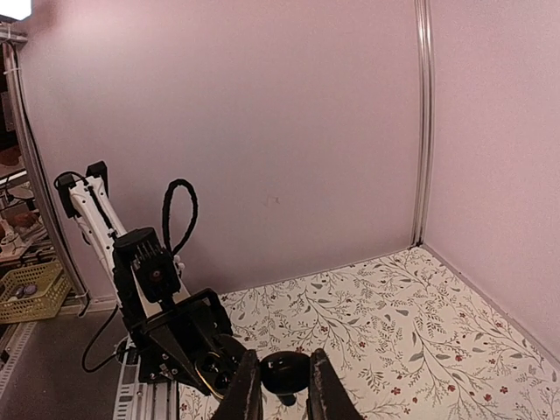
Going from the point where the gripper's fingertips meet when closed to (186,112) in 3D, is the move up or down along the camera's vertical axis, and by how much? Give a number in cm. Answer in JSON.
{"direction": "up", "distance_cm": 26.4}

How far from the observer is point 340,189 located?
777mm

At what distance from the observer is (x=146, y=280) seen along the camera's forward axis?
22.9 centimetres

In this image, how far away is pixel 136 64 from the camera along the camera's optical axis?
54.7 centimetres

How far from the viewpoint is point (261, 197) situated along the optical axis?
737 millimetres

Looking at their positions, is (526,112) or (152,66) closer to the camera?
(526,112)

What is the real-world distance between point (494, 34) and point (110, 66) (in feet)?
2.724

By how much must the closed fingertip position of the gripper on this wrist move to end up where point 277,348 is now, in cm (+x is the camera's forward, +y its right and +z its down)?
(46.5, -0.8, 23.1)

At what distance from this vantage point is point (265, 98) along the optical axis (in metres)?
0.646

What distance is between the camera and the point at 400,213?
2.797 ft

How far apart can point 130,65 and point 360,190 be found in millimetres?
651

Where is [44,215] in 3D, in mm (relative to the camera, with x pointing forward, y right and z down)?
(581, -589, 19)

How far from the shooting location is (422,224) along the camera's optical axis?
85.8cm

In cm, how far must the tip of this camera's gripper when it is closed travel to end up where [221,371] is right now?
13.2

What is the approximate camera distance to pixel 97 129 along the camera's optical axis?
577 mm

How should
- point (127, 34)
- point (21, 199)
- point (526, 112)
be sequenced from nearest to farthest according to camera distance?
point (526, 112) < point (127, 34) < point (21, 199)

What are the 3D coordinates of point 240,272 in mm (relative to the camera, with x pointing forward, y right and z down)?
(804, -113, 177)

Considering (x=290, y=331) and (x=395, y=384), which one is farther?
(x=290, y=331)

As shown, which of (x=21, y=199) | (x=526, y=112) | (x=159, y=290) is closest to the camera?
(x=159, y=290)

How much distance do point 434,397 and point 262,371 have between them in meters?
0.502

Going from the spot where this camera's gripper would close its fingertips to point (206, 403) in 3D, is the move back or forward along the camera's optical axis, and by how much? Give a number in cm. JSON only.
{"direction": "forward", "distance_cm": 34.8}

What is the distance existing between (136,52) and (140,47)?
1.4 centimetres

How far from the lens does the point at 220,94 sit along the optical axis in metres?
0.619

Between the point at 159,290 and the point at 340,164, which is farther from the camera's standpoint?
the point at 340,164

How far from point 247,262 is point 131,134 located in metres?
0.442

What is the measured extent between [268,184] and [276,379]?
0.658 m

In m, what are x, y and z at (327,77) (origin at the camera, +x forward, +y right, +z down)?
(0.656, 0.110, -0.309)
